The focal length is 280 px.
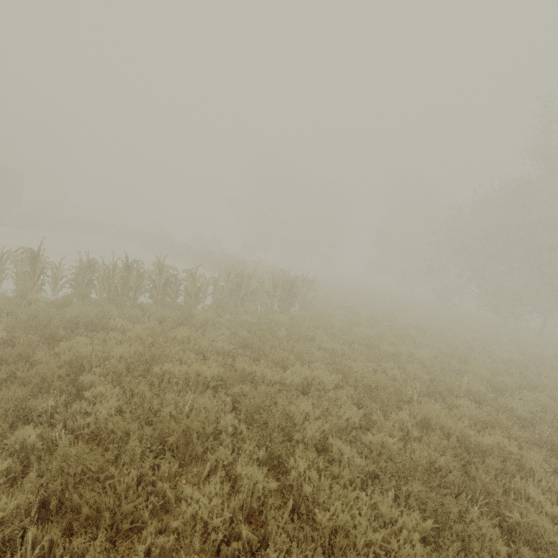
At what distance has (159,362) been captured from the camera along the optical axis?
17.6ft

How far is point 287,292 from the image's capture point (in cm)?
1388

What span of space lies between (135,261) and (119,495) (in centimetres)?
817

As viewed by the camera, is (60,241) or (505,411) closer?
(505,411)

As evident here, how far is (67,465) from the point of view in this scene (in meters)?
2.76

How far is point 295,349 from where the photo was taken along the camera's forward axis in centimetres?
811

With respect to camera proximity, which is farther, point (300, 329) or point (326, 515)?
point (300, 329)

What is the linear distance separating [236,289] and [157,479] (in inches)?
345

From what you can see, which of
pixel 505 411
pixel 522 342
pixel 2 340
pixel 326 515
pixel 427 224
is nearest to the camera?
pixel 326 515

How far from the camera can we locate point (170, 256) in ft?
98.9

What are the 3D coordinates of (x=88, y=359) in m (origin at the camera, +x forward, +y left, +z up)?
(5.20, 3.55, -1.50)

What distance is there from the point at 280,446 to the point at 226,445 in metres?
0.78

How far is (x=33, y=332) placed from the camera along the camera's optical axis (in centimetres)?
546

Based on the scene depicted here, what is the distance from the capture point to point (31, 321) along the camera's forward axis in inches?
237

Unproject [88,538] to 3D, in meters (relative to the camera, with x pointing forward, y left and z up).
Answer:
(2.49, 1.70, -2.31)

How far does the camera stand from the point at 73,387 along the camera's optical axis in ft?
14.4

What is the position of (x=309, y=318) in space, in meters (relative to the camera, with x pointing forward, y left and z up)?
(11.79, -1.31, -1.68)

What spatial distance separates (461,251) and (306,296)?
55.6 ft

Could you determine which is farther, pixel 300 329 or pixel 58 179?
pixel 58 179

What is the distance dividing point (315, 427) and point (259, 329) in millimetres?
5359

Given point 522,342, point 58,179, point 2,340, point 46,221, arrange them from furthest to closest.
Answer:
point 58,179 → point 46,221 → point 522,342 → point 2,340
